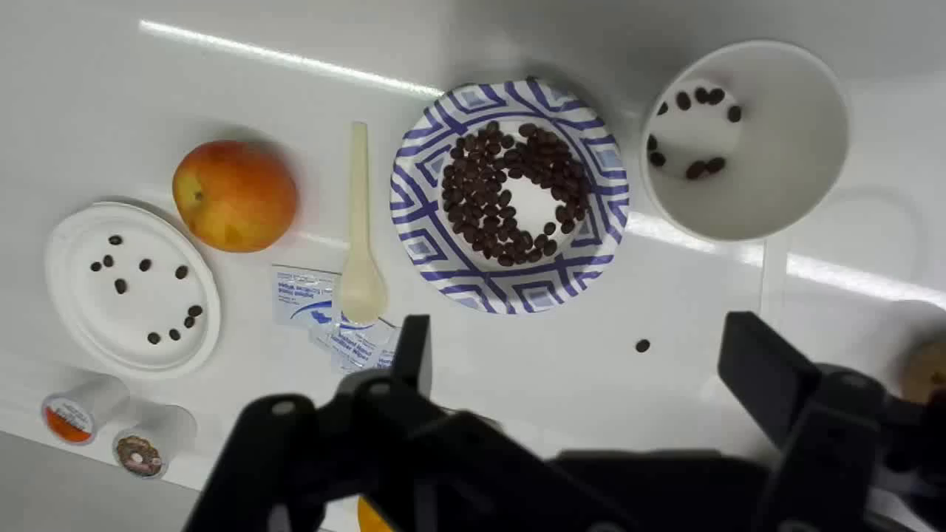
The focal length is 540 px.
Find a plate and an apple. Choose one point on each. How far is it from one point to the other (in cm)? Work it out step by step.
Plate: at (530, 287), depth ≈ 36.9 cm
Apple: at (234, 187), depth ≈ 34.2 cm
Offset across the image ≈ 20.0 cm
Depth offset = 36.9 - 34.2 = 2.7 cm
Straight-line distance = √(offset across the image² + depth offset²) = √(20.0² + 2.7²) = 20.2 cm
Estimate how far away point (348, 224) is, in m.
0.400
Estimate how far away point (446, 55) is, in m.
0.352
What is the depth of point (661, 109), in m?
0.331
